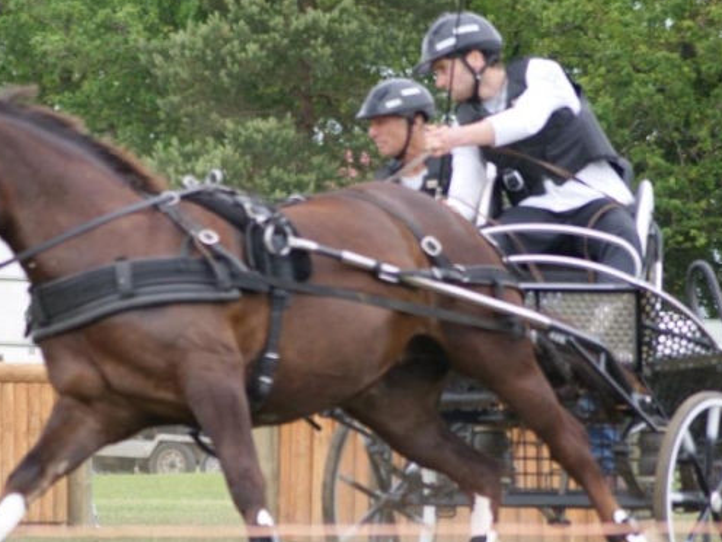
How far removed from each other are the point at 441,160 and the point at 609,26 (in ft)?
190

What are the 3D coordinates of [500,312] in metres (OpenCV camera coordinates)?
(0.60, 0.18, 17.98)

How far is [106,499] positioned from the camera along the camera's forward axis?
4135cm

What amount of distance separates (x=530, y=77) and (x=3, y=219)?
3772 mm

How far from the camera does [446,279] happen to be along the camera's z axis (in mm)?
17743

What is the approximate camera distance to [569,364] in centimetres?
1870

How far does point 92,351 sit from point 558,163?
4210 mm

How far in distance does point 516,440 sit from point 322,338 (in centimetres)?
448

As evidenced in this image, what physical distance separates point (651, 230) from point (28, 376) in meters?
8.50

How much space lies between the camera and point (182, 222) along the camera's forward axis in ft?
53.8

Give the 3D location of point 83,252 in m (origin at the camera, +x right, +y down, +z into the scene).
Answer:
(-1.08, -0.07, 16.08)

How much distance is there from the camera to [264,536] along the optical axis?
16.1m

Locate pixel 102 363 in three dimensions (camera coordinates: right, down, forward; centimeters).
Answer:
(-100, 36, 1594)

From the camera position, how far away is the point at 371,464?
20636mm

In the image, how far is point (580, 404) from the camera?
19623mm

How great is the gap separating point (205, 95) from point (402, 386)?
55167 mm

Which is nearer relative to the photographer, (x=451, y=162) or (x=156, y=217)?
(x=156, y=217)

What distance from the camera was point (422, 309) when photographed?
57.6 ft

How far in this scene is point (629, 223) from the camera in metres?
19.6

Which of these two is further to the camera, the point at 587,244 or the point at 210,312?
the point at 587,244

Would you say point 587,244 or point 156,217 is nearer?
point 156,217
